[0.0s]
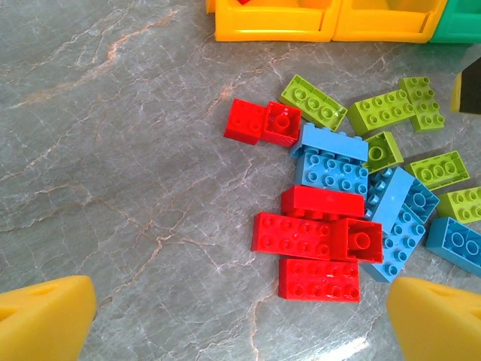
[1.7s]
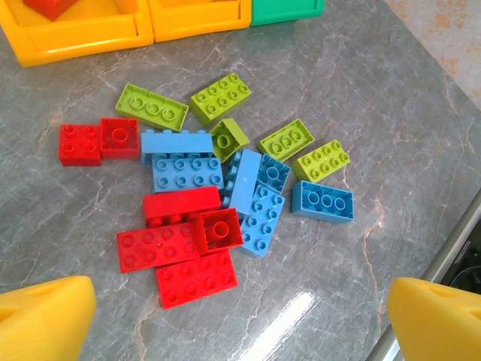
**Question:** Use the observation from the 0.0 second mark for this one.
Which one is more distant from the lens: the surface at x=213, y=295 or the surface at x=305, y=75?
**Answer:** The surface at x=305, y=75.

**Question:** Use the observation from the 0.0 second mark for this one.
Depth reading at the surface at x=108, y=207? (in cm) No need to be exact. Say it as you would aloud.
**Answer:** Twenty-four centimetres.

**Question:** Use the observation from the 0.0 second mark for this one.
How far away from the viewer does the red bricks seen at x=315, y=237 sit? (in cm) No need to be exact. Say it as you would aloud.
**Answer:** Twenty-five centimetres.

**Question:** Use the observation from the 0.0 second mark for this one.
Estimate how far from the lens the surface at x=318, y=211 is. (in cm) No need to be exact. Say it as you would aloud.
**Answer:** Twenty-four centimetres.

